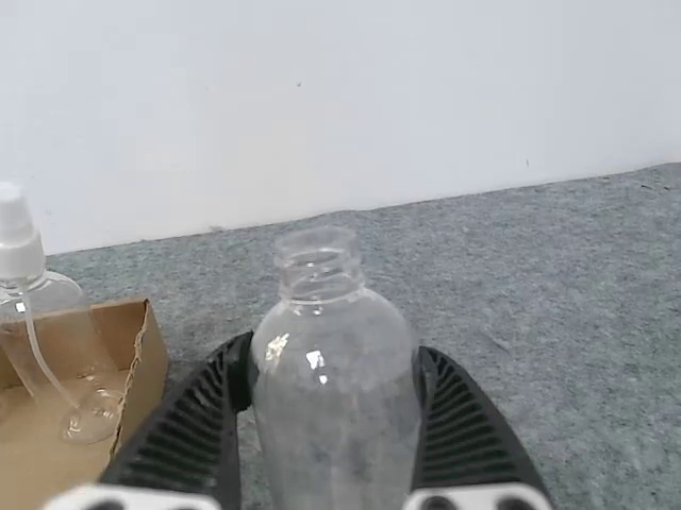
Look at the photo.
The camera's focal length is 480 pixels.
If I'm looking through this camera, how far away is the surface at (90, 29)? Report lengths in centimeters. approx. 38.2 centimeters
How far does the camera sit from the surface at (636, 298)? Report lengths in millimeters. approx. 350 millimeters
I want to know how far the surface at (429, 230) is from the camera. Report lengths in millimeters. approx. 457 millimeters
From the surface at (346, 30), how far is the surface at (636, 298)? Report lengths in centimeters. approx. 31.6 centimeters
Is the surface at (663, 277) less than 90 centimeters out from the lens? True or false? true
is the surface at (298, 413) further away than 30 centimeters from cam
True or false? false
